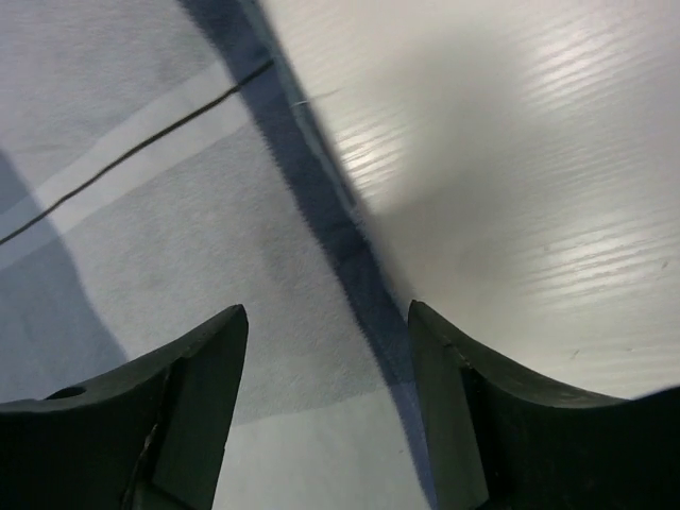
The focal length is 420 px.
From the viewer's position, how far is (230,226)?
0.207m

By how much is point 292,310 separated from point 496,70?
0.138 m

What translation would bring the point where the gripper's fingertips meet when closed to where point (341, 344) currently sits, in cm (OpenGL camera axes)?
(0.5, -2.4, -5.9)

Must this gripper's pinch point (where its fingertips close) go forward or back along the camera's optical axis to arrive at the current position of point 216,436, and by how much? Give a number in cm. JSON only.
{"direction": "back", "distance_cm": 3.6}

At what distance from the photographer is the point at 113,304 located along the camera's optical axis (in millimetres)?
253

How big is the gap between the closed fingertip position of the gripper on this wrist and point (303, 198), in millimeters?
63

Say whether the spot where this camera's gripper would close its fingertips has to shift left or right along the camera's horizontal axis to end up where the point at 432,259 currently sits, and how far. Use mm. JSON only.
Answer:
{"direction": "right", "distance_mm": 45}

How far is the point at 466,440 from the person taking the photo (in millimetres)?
83

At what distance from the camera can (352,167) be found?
179 millimetres

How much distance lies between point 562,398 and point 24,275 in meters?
0.320

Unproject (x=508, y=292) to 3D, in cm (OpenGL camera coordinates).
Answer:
(7.0, -1.5, -17.7)

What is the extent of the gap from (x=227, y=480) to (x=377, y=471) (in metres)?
0.105

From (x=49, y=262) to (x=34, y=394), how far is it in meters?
0.124

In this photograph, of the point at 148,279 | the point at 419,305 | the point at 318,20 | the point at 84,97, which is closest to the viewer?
the point at 419,305

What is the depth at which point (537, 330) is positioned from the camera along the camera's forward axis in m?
0.179

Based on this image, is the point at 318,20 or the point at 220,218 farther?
the point at 220,218

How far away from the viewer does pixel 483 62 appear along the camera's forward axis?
0.152 m

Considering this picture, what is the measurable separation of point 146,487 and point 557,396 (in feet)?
0.239

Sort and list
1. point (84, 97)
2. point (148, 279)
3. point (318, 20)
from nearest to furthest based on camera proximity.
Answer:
point (318, 20) < point (84, 97) < point (148, 279)

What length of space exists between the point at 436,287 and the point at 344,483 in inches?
5.09

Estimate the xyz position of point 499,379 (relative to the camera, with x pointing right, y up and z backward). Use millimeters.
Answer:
(30, -23, -81)

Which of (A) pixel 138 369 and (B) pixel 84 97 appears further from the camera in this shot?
(B) pixel 84 97

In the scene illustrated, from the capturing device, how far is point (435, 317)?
12.8 centimetres

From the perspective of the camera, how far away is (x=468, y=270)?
179 mm

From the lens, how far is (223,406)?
12.0 centimetres

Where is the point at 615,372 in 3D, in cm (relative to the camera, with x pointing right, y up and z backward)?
(11.5, -4.8, -17.4)

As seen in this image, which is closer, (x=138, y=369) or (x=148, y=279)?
(x=138, y=369)
